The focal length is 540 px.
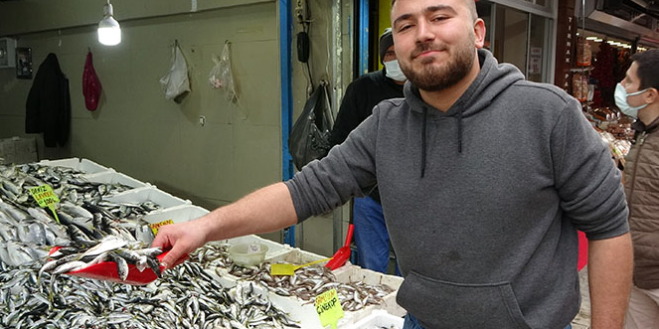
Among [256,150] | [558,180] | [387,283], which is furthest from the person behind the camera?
[256,150]

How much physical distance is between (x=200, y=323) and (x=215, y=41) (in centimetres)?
480

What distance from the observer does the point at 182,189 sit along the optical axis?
7.87 metres

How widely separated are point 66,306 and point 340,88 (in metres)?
3.37

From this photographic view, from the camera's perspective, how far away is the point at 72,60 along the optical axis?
31.0ft

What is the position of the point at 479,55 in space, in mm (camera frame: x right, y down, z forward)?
(514, -376, 1886)

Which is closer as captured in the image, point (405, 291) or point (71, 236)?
point (405, 291)

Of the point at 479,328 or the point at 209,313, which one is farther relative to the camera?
the point at 209,313

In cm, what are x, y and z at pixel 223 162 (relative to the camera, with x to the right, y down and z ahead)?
(-145, -3, 727)

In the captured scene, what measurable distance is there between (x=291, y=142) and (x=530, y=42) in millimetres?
3942

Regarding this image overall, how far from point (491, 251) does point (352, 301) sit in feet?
6.25

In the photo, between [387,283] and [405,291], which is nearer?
[405,291]

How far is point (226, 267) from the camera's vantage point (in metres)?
4.00

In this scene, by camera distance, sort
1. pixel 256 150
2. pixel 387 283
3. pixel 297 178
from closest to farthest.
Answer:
pixel 297 178 < pixel 387 283 < pixel 256 150

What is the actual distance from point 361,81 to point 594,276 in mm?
2794

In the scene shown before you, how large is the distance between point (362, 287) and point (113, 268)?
2169 mm

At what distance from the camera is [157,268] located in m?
1.82

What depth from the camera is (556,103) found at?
5.44ft

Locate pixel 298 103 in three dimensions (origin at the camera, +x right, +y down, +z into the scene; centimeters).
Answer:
(-35, -68, 602)

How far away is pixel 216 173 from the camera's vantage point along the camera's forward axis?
738cm

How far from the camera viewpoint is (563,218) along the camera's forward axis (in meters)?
1.76

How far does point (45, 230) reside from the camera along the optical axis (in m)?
3.84

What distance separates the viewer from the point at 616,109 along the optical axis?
10.9 meters
